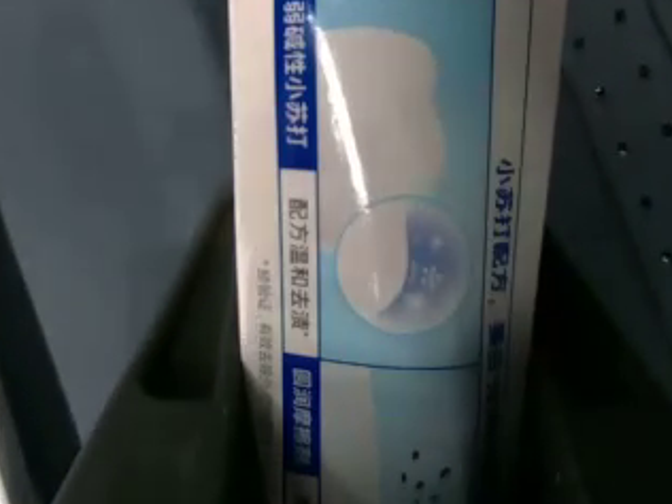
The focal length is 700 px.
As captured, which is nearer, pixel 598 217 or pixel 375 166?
pixel 375 166

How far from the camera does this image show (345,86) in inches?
2.87

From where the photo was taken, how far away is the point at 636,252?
30.4 cm

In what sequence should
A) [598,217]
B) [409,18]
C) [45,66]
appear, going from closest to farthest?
[409,18] < [45,66] < [598,217]

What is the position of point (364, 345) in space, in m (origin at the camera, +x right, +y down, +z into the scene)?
(0.003, 0.011, 0.081)

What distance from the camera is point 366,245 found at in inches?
3.06

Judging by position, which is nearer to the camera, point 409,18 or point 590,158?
point 409,18

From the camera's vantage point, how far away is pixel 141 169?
241mm

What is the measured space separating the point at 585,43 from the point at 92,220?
0.215 m

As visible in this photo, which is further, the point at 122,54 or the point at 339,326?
the point at 122,54

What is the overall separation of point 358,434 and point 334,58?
44 millimetres

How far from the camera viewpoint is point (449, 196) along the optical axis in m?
0.076

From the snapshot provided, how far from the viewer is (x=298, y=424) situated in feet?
0.282

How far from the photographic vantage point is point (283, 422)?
8.7 cm

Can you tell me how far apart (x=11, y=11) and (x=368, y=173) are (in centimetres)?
21.5

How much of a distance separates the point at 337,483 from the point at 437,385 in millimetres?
18

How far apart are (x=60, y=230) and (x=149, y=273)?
3.2 centimetres

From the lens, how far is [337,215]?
0.253ft

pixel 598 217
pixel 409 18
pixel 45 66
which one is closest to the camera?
pixel 409 18

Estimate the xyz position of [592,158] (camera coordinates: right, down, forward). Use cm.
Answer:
(10.9, -4.0, 30.7)

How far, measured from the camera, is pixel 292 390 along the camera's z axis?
3.35 inches

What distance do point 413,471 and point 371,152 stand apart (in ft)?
0.126

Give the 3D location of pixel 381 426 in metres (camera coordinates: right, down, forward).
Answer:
(0.005, 0.021, 0.084)
